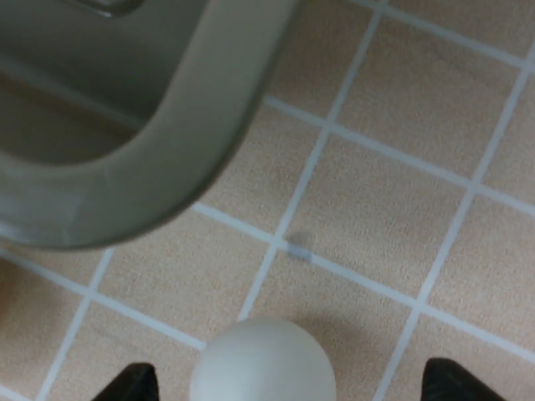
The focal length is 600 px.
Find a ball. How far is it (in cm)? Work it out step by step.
Location: (264, 384)
Edge pixels: (190, 394), (335, 394)
Apparent size = 335 - 190 = 145 px
Physical size ~ 3.8 cm
Depth = focal length * physical size / apparent size = 600 * 3.8 / 145 = 15.7 cm
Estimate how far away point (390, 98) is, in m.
0.186
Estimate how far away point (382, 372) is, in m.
0.182
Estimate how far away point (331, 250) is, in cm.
18.5
